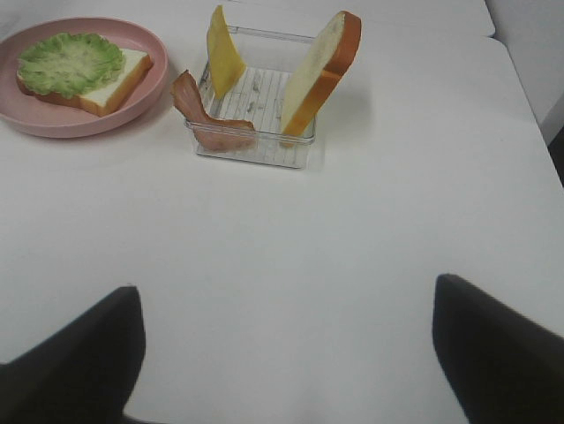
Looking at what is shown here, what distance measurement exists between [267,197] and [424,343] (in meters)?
0.20

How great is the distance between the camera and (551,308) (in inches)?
15.45

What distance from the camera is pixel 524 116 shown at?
1.807 ft

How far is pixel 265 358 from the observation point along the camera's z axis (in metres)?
0.35

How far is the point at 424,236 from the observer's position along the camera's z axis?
0.43 m

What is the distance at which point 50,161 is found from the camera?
0.46 metres

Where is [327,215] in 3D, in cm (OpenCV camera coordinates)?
(4.5, 0.4, 43.7)

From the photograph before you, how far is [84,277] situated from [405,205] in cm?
30.9

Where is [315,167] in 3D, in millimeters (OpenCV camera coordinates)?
(36, -48, 476)

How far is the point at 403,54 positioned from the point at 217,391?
19.81 inches

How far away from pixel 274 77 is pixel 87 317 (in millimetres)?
509

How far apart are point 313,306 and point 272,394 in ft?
0.26

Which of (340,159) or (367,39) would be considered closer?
(340,159)

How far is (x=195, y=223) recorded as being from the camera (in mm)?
421

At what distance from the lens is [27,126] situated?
1.474 feet

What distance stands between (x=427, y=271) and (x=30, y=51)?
49.9 cm

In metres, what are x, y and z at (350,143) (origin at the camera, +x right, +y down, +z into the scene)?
(0.079, -0.078, 0.502)

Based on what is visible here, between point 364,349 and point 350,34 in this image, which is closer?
point 364,349

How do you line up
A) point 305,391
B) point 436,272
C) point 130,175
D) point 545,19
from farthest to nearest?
point 545,19 → point 130,175 → point 436,272 → point 305,391

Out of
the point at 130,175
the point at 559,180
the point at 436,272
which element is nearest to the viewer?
the point at 436,272

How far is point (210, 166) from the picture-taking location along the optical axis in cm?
46.6

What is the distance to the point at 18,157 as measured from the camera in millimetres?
454

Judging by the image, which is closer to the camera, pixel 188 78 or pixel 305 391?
pixel 305 391
